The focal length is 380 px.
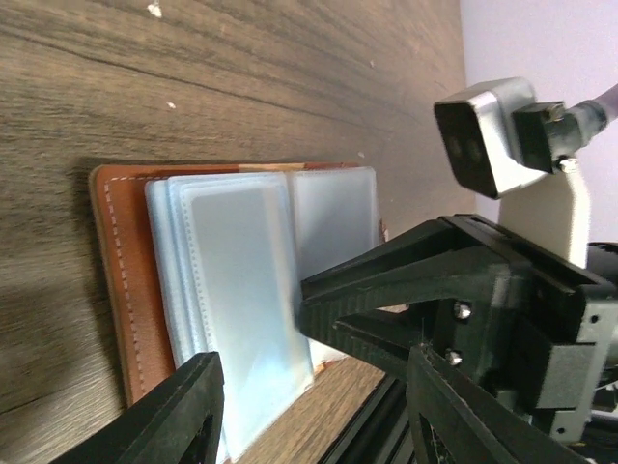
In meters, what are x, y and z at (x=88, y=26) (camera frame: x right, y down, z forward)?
(-0.062, -0.058, 0.103)

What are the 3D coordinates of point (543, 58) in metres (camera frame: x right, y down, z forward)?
(0.384, -0.295, 0.624)

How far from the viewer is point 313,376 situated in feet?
0.568

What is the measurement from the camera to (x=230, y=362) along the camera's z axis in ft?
0.415

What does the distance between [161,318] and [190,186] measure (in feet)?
0.133

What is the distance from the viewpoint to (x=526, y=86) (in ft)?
0.444

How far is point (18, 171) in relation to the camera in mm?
88

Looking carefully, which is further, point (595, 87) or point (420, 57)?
point (595, 87)

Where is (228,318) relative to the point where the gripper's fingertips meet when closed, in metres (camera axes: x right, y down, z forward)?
(-0.029, -0.007, 0.032)

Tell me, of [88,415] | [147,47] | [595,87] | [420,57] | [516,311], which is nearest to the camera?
[88,415]

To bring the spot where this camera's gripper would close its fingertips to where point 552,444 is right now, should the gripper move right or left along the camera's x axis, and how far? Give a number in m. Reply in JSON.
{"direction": "right", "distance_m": 0.033}

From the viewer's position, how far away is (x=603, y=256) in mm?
158

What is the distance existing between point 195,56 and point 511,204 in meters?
0.147

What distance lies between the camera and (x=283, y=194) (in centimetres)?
15.8

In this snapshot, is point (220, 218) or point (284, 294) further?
point (284, 294)

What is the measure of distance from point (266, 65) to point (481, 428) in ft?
0.536

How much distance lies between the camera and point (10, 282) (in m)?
0.085

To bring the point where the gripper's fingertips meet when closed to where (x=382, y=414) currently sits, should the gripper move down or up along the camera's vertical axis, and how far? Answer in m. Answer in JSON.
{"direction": "down", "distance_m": 0.093}

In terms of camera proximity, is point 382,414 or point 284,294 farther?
point 382,414

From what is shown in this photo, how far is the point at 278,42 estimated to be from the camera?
0.593ft

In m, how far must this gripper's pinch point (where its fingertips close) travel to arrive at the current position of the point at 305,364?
0.074

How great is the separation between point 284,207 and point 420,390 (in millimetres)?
94

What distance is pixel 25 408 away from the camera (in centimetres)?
8.7

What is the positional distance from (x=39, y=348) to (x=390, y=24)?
1.119 ft

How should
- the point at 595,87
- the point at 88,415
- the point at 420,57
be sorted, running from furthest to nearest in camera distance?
the point at 595,87 → the point at 420,57 → the point at 88,415

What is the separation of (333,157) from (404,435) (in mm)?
223

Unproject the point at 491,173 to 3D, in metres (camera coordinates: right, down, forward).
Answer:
(0.068, -0.024, 0.143)
